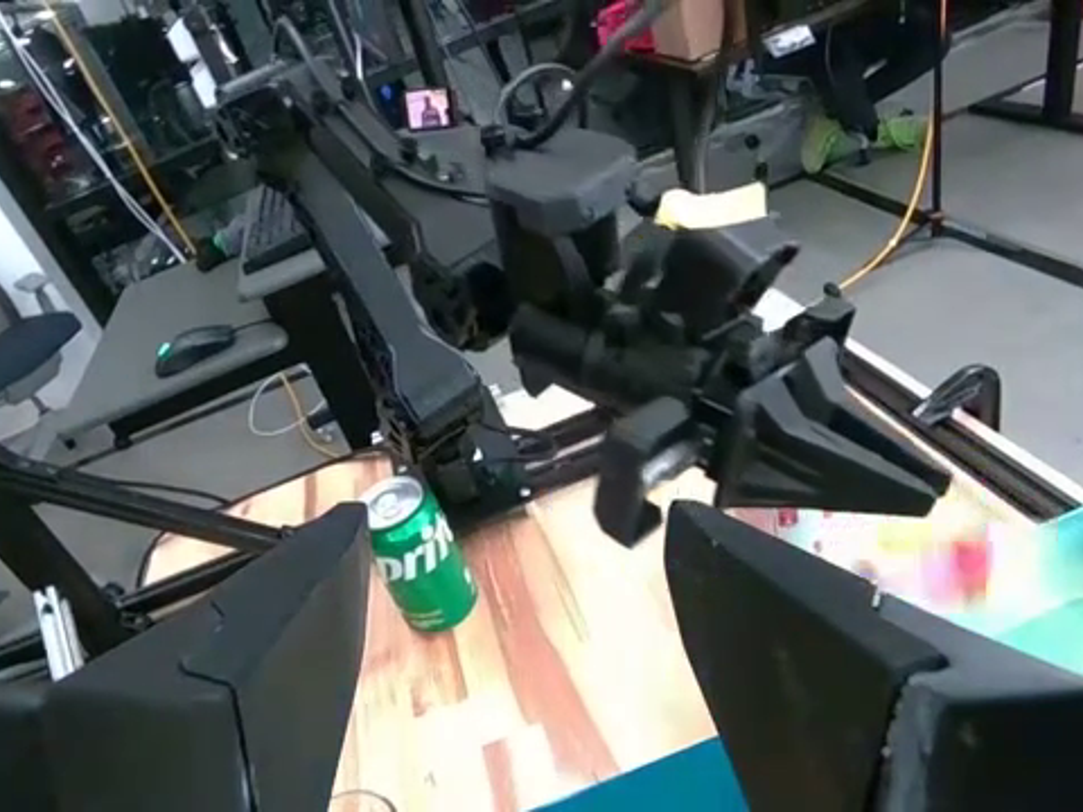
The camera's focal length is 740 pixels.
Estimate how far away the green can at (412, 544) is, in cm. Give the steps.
Actual size ≈ 12.9 cm
Edges: (383, 481), (450, 626)
Size in the image = sqrt((450 - 383)^2 + (626 - 481)^2) = 160 px
Distance = focal length * actual size / size in the image = 740 * 12.9 / 160 = 59.7 cm
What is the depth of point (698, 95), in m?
2.412
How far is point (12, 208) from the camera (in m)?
3.119
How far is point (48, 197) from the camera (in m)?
3.373
